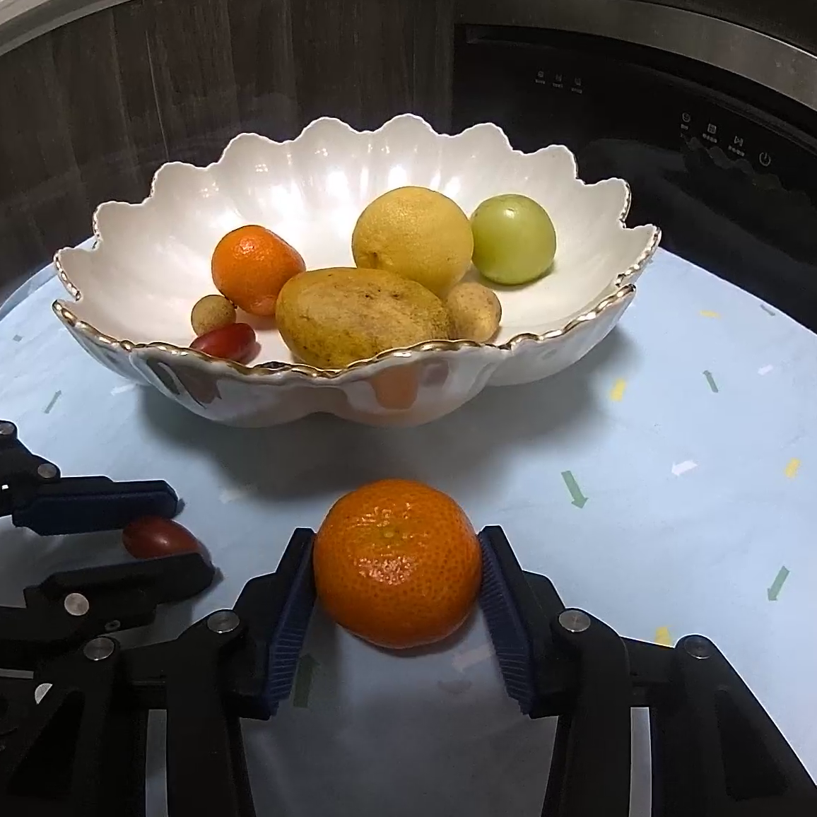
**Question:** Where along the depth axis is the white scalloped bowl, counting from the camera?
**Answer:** Looks like 18.9 cm.

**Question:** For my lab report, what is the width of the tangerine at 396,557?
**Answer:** Something like 4.2 cm.

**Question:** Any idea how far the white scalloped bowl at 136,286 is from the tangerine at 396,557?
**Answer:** My estimate is 19.3 cm.

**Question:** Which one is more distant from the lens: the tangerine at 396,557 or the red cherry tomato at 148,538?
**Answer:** The red cherry tomato is further away.

